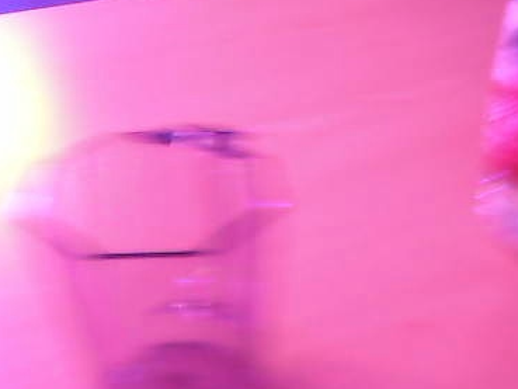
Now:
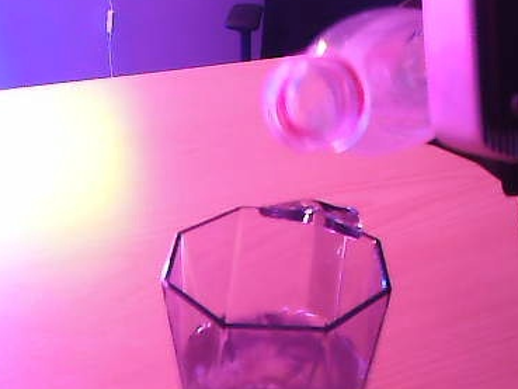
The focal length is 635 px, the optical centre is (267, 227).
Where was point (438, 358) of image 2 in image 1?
[345, 282]
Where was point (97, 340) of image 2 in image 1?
out of view
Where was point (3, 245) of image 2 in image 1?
out of view
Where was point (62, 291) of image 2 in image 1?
out of view
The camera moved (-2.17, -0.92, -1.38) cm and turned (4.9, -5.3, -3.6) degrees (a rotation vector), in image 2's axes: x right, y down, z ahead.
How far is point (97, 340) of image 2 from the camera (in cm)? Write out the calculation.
Match in image 1: out of view, so can't triangulate
Estimated depth: about 34.2 cm
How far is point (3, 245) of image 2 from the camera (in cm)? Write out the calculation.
Match in image 1: out of view, so can't triangulate
Estimated depth: about 42.1 cm
